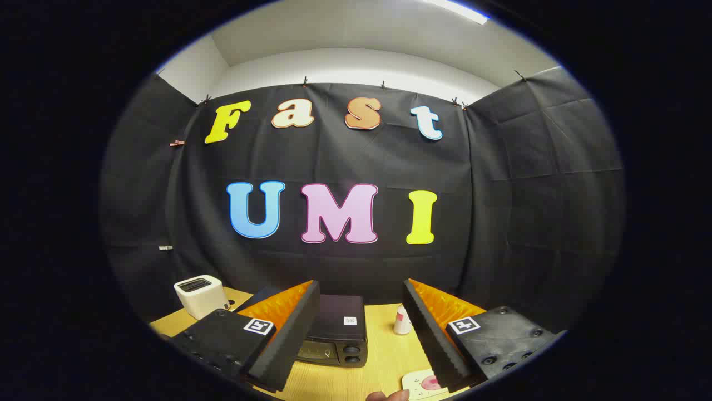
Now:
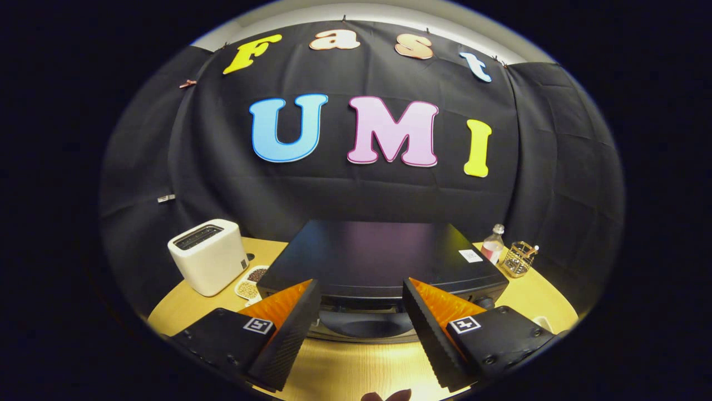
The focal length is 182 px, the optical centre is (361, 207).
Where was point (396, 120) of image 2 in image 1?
[339, 205]
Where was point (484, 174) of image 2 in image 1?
[429, 240]
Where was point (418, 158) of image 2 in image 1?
[359, 237]
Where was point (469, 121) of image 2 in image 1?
[411, 193]
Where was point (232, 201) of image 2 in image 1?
[217, 262]
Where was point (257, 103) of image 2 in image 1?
[232, 185]
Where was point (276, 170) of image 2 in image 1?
[249, 242]
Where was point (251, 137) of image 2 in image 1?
[229, 214]
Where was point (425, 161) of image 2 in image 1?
[366, 239]
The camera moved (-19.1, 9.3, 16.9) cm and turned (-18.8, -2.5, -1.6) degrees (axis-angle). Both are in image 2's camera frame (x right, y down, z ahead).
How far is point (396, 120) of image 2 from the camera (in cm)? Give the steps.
Match in image 1: (339, 205)
Lens distortion: too large to triangulate
Estimated depth ≈ 61.4 cm
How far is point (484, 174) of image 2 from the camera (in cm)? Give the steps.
Match in image 1: (429, 240)
Lens distortion: too large to triangulate
Estimated depth ≈ 70.7 cm
